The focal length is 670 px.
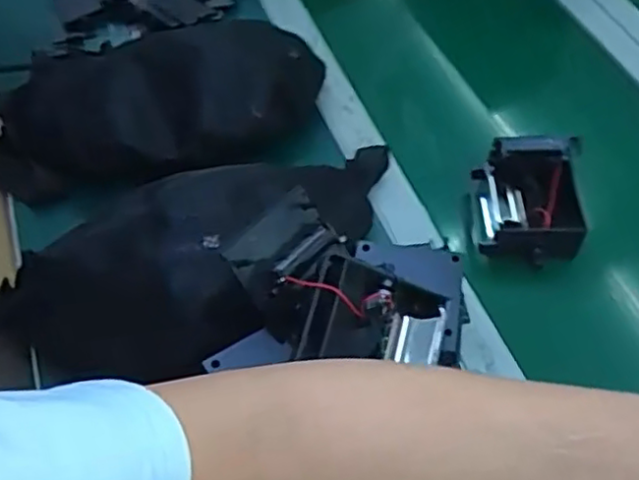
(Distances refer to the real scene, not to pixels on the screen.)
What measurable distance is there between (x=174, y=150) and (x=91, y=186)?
3.68 inches

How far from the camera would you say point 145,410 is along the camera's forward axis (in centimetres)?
30.1

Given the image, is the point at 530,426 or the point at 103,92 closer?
the point at 530,426

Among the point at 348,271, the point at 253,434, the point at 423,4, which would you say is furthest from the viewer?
the point at 423,4

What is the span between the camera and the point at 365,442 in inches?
12.69

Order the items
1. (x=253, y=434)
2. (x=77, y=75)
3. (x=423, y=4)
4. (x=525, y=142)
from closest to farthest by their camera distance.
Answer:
(x=253, y=434), (x=525, y=142), (x=77, y=75), (x=423, y=4)

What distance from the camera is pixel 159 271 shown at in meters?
0.463

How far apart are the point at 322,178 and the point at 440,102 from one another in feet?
0.768

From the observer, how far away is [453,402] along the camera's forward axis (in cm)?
32.9

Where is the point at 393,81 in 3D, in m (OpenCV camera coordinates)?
(0.083, -0.173, 0.738)

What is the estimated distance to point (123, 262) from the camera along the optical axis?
0.482m

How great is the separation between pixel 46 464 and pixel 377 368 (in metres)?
0.161

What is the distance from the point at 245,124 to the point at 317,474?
356 millimetres

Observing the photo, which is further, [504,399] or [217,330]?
[217,330]

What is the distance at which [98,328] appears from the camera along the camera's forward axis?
45.9cm

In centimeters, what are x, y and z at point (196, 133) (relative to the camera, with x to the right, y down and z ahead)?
(-10.1, -8.8, 58.0)

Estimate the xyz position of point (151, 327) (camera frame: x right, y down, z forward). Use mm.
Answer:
(-108, 57, 450)

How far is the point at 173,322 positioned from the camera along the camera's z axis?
1.475 ft

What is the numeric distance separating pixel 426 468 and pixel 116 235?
28.7cm

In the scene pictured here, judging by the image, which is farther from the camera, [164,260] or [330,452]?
[164,260]

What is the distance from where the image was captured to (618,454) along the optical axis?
0.319 meters

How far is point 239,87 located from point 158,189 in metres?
0.138

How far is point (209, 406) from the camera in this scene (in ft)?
1.075
